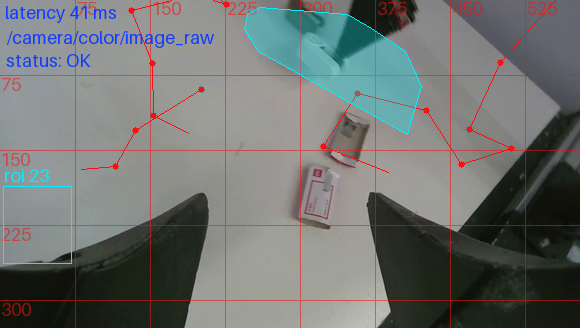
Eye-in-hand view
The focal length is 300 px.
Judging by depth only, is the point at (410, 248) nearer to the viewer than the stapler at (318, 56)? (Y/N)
Y.
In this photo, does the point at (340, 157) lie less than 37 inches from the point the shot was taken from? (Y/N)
Y.
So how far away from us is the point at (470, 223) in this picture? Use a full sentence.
The distance between the camera and the point at (470, 223) comes out to 15.5 inches.
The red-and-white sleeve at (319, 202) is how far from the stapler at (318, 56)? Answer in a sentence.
The red-and-white sleeve at (319, 202) lies at a distance from the stapler at (318, 56) of about 7.1 inches.
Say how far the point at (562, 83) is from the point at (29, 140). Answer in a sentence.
The segment joining the point at (562, 83) and the point at (29, 140) has a length of 35.2 inches.
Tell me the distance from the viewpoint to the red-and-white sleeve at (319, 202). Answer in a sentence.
From the look of it, the red-and-white sleeve at (319, 202) is 12.9 inches from the camera.
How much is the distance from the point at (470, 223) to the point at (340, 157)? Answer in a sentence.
The Euclidean distance from the point at (470, 223) to the point at (340, 157) measures 7.8 inches.
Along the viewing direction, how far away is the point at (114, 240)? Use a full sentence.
The distance between the camera and the point at (114, 240) comes out to 3.5 inches.
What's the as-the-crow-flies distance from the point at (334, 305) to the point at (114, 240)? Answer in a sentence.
distance from the point at (334, 305) to the point at (114, 240) is roughly 10.1 inches
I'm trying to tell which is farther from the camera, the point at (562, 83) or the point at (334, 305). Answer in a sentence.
Of the point at (562, 83) and the point at (334, 305), the more remote from the camera is the point at (562, 83).
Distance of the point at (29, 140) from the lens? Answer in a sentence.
The point at (29, 140) appears at a camera distance of 11.7 inches.
